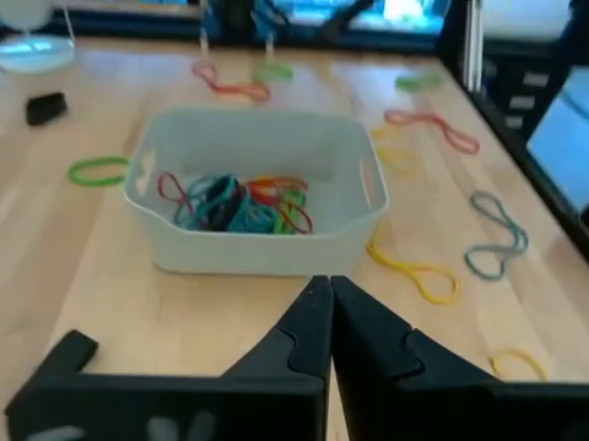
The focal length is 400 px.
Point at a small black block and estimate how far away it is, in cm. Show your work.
Pixel: (46, 108)
Opposite edges: (26, 115), (65, 102)
Span in pixels = √((65 - 26)² + (115 - 102)²) = 41 px
True span ≈ 4.7 cm
Distance = focal length × true span / span in pixels = 400 × 4.7 / 41 = 45.9 cm
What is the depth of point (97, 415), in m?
0.04
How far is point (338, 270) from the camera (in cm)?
32.8
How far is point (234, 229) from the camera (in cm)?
34.6
